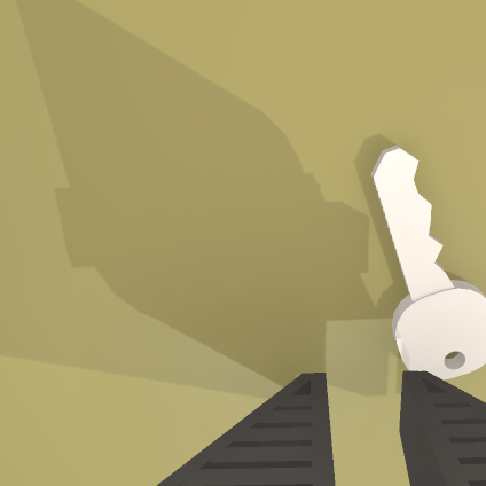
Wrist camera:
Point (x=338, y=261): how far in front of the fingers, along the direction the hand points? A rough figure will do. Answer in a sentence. I'd say 6 mm.
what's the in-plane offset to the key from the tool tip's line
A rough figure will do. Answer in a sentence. Shift 12 mm to the right and 20 mm up.
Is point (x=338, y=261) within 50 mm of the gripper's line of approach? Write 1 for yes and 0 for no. 1
